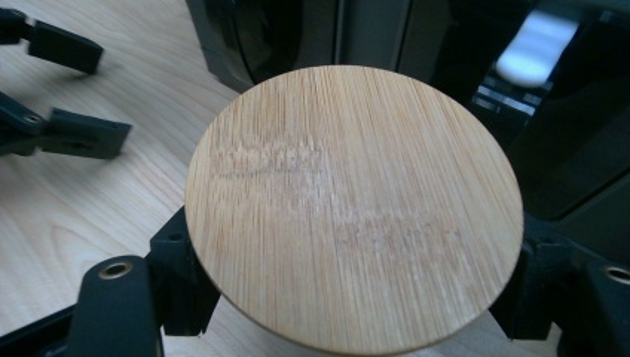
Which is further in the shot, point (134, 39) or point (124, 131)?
point (134, 39)

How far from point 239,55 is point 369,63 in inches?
2.15

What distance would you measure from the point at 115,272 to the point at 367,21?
111 mm

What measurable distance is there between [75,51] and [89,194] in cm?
11.3

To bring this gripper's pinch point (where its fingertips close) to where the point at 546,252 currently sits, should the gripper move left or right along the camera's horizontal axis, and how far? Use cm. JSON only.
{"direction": "right", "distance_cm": 4.2}

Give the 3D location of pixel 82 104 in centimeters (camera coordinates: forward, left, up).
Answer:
(22.3, 16.1, 5.1)

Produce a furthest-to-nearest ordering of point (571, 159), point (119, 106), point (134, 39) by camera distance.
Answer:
1. point (134, 39)
2. point (119, 106)
3. point (571, 159)

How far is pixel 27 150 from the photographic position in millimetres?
153

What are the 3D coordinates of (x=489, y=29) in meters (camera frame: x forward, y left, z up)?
(0.091, -0.050, 0.043)

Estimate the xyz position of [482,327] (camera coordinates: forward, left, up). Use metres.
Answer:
(0.136, -0.071, -0.063)

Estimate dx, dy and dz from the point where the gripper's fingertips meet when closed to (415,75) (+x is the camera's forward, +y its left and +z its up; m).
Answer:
(0.006, -0.028, 0.045)

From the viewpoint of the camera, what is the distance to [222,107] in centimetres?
21.7

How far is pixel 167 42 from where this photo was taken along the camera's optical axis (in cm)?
26.3

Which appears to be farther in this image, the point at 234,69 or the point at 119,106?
the point at 119,106

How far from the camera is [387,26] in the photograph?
113 millimetres

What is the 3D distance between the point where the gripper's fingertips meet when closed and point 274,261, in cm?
5.6

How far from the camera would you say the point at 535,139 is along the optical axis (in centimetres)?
10.6

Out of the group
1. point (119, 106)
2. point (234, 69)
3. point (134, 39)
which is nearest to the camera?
point (234, 69)

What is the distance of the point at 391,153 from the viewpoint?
2.86 inches

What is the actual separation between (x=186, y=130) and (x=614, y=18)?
20.1cm

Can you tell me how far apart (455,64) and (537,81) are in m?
0.024

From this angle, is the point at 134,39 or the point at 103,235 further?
the point at 134,39

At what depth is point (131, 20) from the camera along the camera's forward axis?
0.283 m

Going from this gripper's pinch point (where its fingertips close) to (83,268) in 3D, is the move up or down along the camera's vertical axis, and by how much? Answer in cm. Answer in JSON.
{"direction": "down", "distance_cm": 3.7}

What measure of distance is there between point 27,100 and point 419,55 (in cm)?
26.4

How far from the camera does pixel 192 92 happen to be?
0.227 meters

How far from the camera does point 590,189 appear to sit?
0.107 metres
